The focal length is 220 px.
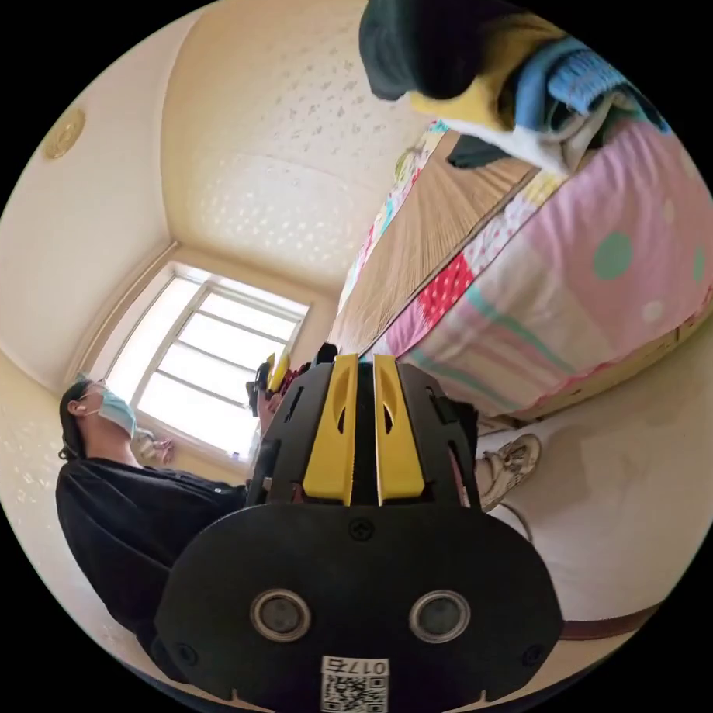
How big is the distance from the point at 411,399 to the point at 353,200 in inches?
77.79

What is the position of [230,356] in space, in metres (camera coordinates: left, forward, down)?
(1.293, 2.026, -0.007)

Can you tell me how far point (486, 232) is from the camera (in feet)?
0.722

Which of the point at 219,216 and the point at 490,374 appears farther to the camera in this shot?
the point at 219,216

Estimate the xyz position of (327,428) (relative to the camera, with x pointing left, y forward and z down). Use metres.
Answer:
(0.011, 0.077, 0.026)

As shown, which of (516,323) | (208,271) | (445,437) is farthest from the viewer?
(208,271)

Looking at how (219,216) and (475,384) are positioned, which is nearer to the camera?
(475,384)

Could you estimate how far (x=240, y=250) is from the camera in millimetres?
2145

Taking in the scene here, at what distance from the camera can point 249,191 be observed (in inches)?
60.59

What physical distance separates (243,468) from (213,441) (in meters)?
0.405

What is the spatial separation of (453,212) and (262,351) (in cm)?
220.2

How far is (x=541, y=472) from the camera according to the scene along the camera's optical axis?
463 mm

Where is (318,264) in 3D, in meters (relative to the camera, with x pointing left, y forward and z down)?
(0.410, 2.203, -0.991)

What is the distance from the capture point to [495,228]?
0.206 metres

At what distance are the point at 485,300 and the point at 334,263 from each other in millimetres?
2163

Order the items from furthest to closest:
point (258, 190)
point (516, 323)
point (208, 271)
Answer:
point (208, 271) → point (258, 190) → point (516, 323)

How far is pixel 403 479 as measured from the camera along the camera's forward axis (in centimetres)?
6.1

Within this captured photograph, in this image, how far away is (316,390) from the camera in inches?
3.64

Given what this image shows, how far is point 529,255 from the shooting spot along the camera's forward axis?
177 mm

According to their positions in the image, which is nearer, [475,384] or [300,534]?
[300,534]

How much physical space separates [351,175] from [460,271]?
1.725 metres

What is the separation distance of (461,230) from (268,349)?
7.321 feet

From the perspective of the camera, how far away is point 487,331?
27.3 centimetres
